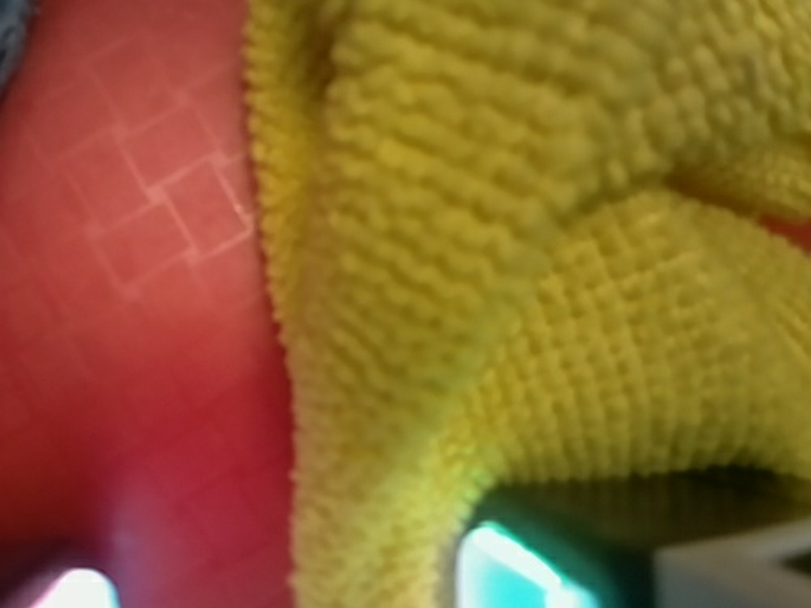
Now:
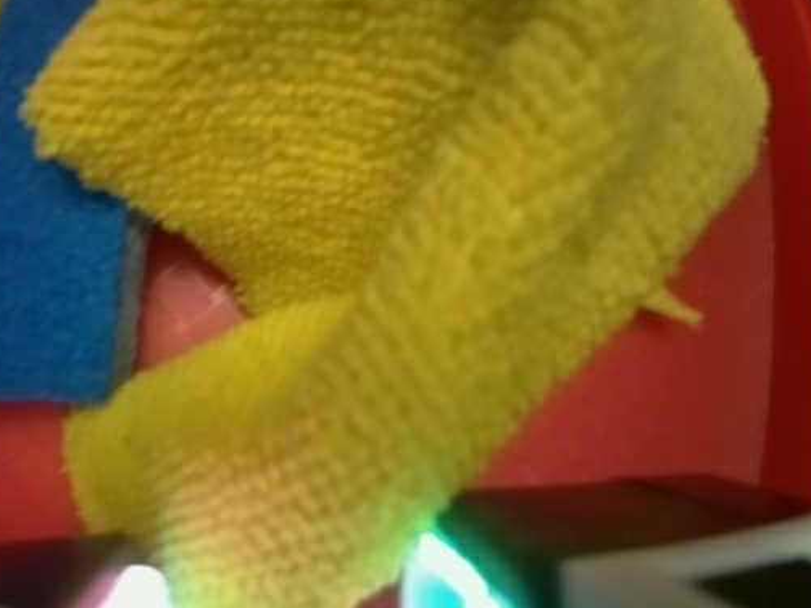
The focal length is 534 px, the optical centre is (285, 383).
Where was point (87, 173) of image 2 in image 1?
moved
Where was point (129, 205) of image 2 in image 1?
moved
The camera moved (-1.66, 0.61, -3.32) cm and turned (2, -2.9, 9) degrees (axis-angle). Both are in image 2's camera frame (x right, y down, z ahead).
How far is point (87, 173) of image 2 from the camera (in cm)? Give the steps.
In image 1: it moved, so can't triangulate
Depth ≈ 7.6 cm
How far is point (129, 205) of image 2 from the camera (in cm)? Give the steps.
In image 1: it moved, so can't triangulate
Depth ≈ 8.0 cm
